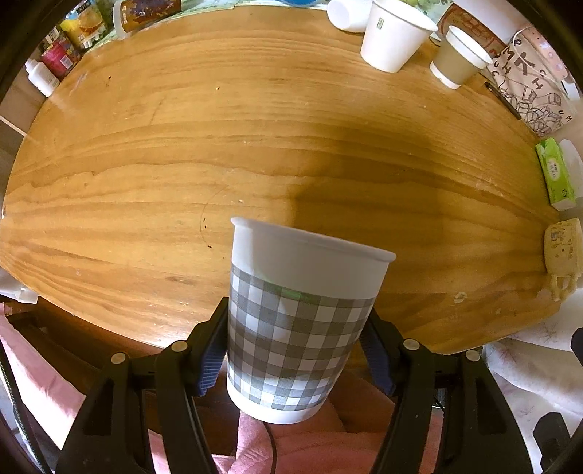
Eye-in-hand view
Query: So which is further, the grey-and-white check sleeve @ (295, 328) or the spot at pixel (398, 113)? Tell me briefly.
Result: The spot at pixel (398, 113) is farther.
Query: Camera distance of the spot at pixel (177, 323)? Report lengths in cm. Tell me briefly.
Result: The spot at pixel (177, 323) sits about 13.8 cm away.
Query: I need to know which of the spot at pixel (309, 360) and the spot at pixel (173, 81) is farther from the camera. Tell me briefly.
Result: The spot at pixel (173, 81) is further.
